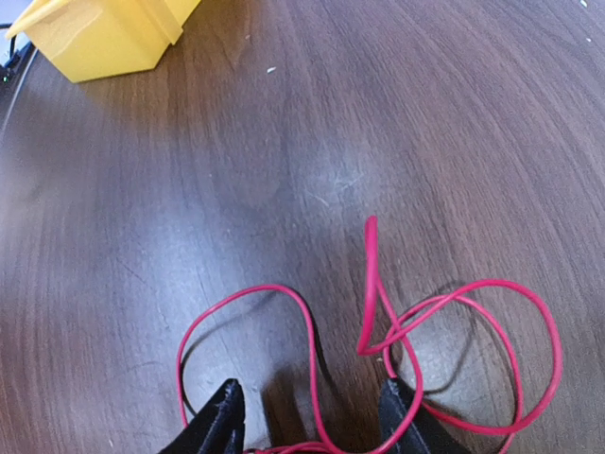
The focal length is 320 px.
fingertip plane to the yellow bin at (91, 38) (millimetres): 118
Fingers up or down in cam image for the yellow bin at (91, 38): up
the yellow bin at (91, 38) lateral offset (millimetres; use signs: + is left): +138
